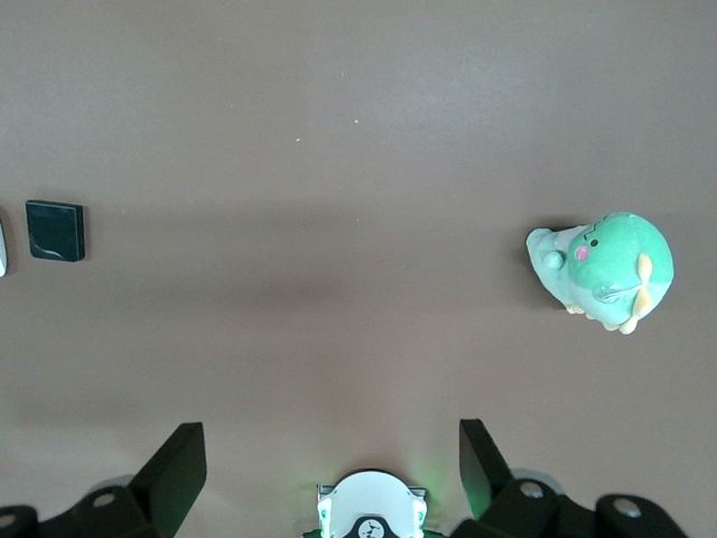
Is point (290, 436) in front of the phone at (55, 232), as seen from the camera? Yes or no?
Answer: No.
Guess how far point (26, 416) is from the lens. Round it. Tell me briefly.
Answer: About 73 centimeters.
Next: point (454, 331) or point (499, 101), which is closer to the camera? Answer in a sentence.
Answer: The nearer one is point (499, 101).
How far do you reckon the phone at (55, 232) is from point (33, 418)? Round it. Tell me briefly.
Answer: Around 35 centimeters, point to point.
